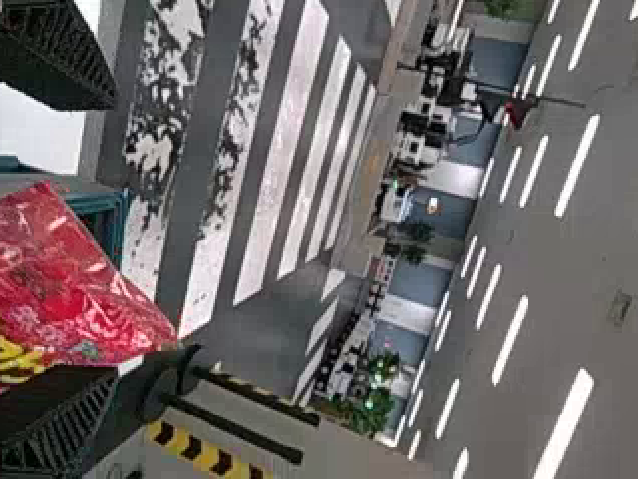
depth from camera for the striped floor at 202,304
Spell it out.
two hundred sixty-five centimetres
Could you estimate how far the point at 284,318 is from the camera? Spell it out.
four hundred eighty-three centimetres
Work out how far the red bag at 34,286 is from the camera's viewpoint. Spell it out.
twenty centimetres
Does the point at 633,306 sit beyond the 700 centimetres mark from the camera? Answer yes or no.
no
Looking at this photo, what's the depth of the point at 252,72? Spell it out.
two hundred thirty-five centimetres
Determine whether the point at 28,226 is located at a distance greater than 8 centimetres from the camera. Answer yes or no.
yes
